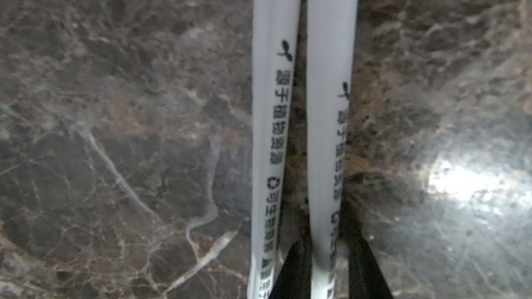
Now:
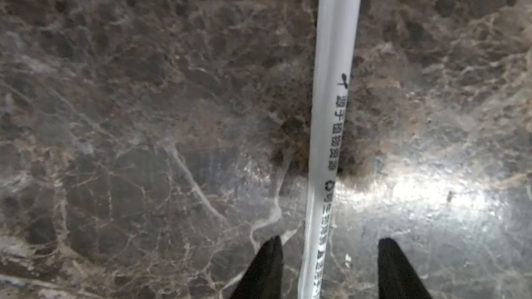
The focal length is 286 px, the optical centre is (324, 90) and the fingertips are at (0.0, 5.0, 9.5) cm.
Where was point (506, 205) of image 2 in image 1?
[499, 210]
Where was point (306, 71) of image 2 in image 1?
[224, 37]
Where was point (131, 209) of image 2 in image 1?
[58, 200]
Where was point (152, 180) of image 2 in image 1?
[73, 169]
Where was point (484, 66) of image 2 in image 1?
[458, 23]
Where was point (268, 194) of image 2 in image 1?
[200, 188]
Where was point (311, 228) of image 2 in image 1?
[256, 232]
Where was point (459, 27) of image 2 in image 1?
out of view
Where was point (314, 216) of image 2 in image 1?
[258, 219]
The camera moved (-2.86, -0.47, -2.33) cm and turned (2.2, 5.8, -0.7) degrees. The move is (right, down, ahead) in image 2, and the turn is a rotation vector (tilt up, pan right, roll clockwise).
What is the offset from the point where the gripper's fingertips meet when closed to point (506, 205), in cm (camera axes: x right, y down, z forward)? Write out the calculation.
Match in image 1: (499, 210)
Lens distortion: small
With the camera's turn undone = (499, 210) rotated by (-2.2, -5.8, 0.7) degrees = (462, 218)
Parallax in x = 462 - 506 = -44 px
Pixels from centre = 462 - 324 = 138 px
Depth = (focal length * move right - pixels from centre * move ahead) / parallax = (286 * (-2.86) - 138 * (-2.33)) / (-44) = (-817.96 - (-321.54)) / (-44) = -496.42 / (-44) = 11.3 cm
Right of the camera: about 7.3 cm
Down from the camera: about 4.3 cm
From the fingertips = (right, down, depth) - fingertips = (7.3, 4.3, 11.3) - (0.0, 5.0, 9.5) = (7.3, -0.7, 1.8) cm
Between the fingers? no
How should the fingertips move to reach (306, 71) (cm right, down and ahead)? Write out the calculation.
Match in image 1: (224, 37)
Lens distortion: small
With the camera's turn undone = (224, 37) rotated by (-2.2, -5.8, 0.7) degrees = (192, 45)
Parallax in x = 192 - 306 = -114 px
Pixels from centre = 192 - 324 = -132 px
Depth = (focal length * move right - pixels from centre * move ahead) / parallax = (286 * (-2.86) - (-132) * (-2.33)) / (-114) = (-817.96 - 307.56) / (-114) = -1125.52 / (-114) = 9.9 cm
Right of the camera = (x - centre x) * depth / focal length = (306 - 324) * 9.9 / 286 = -0.6 cm
Down from the camera = (y - centre y) * depth / focal length = (71 - 90) * 9.9 / 286 = -0.7 cm
From the fingertips = (right, down, depth) - fingertips = (-0.6, -0.7, 9.9) - (0.0, 5.0, 9.5) = (-0.6, -5.7, 0.4) cm
Between the fingers? no
